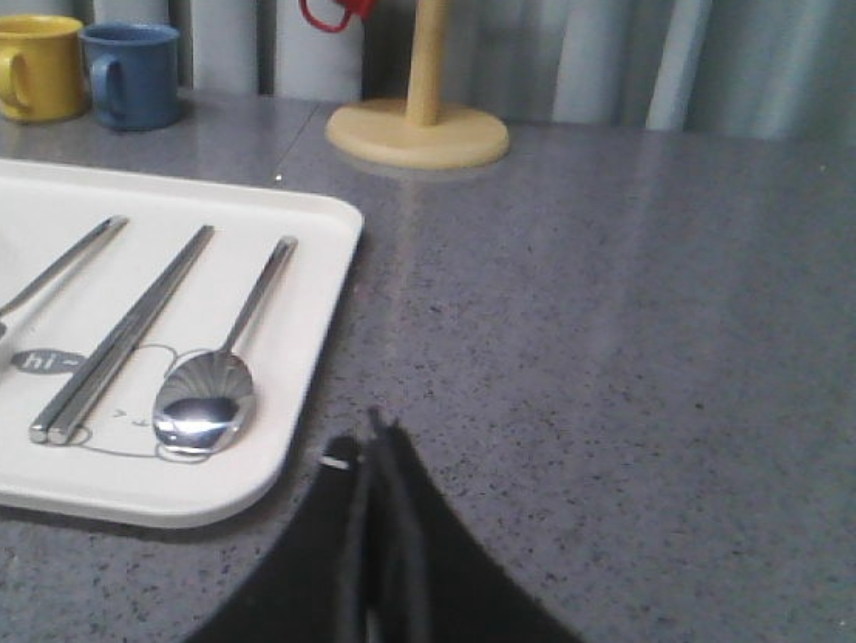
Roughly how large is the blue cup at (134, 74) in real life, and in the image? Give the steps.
Physical span ~ 7.0 cm
Endpoints: (88, 76), (176, 74)
Span in the image = sqrt((176 - 88)**2 + (76 - 74)**2) = 88 px
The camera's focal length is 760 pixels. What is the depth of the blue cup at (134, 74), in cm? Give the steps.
Depth = focal length * physical span / span in the image = 760 * 7.0 / 88 = 60.5 cm
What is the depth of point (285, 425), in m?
0.281
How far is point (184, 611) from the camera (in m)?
0.221
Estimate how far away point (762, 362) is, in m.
0.356
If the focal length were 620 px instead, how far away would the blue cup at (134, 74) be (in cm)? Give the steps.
Depth = focal length * physical span / span in the image = 620 * 7.0 / 88 = 49.3 cm
